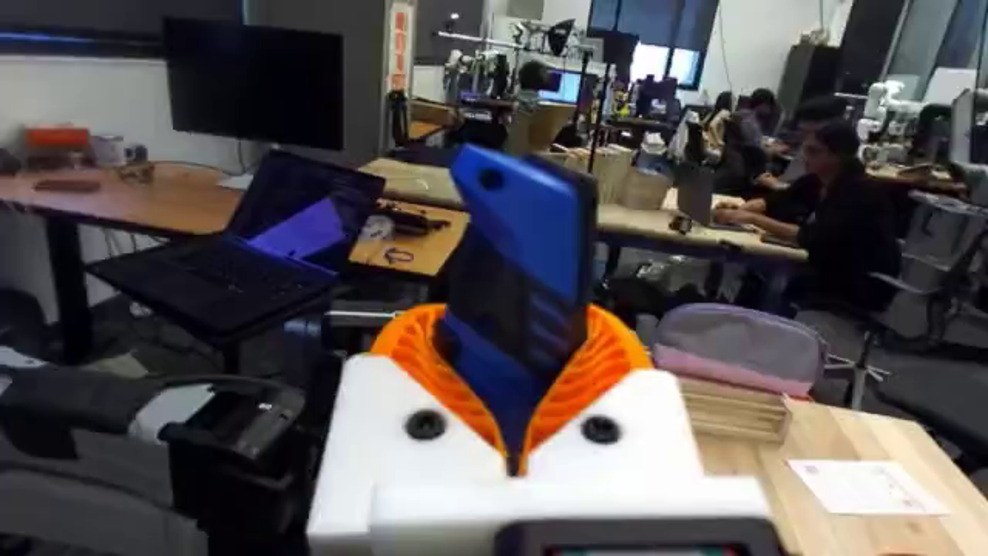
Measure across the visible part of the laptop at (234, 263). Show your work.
True span ≈ 41.5 cm
Opposite edges: (157, 311), (375, 176)
Apparent span = √((375 − 157)² + (311 − 176)²) = 256 px
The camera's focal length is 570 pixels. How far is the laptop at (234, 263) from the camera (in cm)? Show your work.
Depth = focal length × true span ÷ apparent span = 570 × 41.5 ÷ 256 = 92.4 cm
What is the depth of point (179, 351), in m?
2.148
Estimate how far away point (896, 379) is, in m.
1.970
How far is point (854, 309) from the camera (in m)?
2.187
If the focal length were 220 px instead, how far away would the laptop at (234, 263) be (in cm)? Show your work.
Depth = focal length × true span ÷ apparent span = 220 × 41.5 ÷ 256 = 35.7 cm
